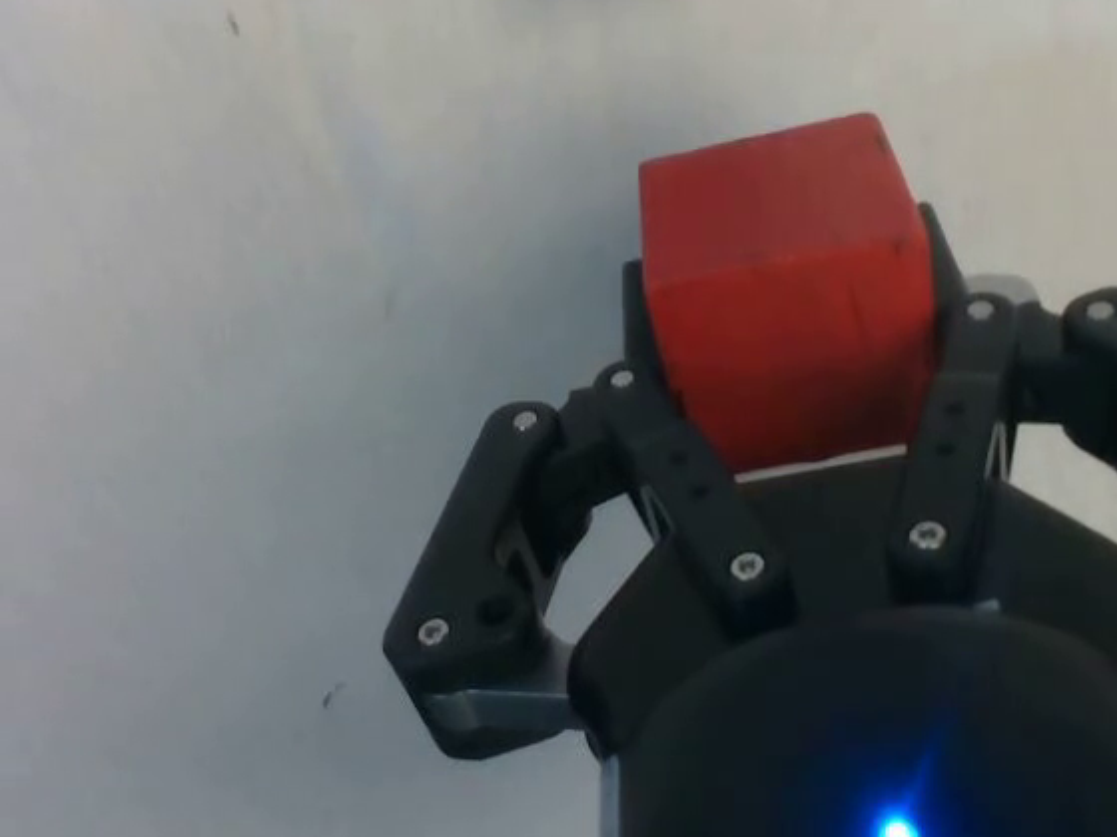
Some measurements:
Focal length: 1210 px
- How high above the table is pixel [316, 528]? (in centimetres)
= 0.0
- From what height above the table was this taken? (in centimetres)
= 32.8
